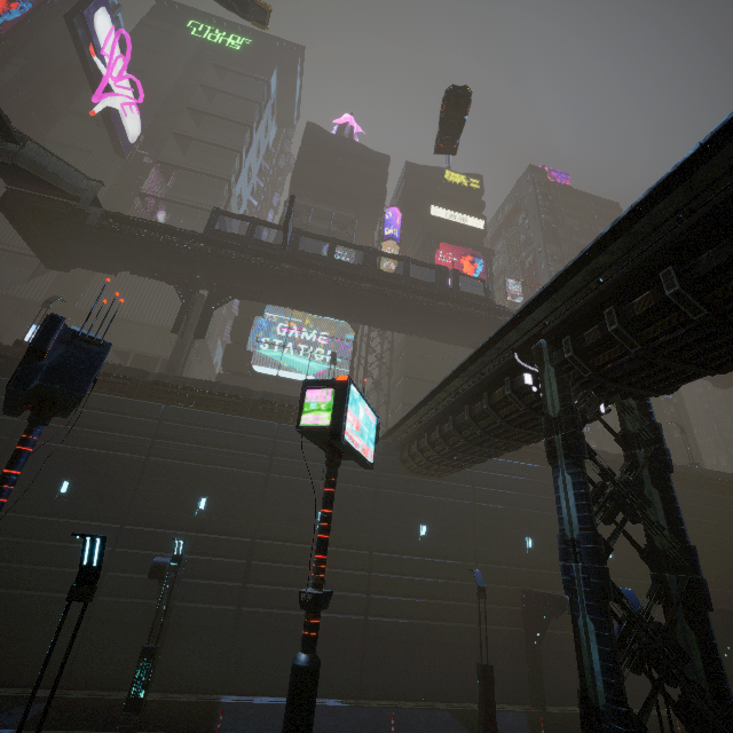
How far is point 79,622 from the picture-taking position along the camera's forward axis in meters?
6.23

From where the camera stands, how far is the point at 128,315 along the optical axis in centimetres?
3688

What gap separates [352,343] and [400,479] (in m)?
17.9

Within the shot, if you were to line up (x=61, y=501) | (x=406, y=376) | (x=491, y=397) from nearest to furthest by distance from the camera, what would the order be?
(x=491, y=397)
(x=61, y=501)
(x=406, y=376)

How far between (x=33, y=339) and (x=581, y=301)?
11629mm

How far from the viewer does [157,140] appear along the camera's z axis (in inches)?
1876

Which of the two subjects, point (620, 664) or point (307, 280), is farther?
point (307, 280)

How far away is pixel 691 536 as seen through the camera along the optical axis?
24.1m

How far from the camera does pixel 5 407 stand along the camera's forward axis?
769 cm

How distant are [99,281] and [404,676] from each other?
42.6 meters

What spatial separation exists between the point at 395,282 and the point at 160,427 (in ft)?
60.6

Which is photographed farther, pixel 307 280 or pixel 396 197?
pixel 396 197

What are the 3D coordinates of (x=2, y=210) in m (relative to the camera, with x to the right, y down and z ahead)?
(-22.56, -9.70, 22.73)

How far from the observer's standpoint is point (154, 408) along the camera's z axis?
19.4 m

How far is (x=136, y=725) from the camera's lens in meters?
11.0

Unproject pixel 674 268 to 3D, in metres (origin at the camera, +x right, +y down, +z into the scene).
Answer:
(5.80, -1.85, 6.92)

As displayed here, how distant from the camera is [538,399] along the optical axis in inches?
430

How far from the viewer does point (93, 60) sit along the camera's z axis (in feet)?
121

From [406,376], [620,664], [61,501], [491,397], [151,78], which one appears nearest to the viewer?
[620,664]

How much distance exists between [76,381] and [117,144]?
50998 millimetres

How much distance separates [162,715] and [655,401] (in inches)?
2006

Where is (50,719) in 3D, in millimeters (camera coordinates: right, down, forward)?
(-10385, 11629, 12062)

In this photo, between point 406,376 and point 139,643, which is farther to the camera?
point 406,376
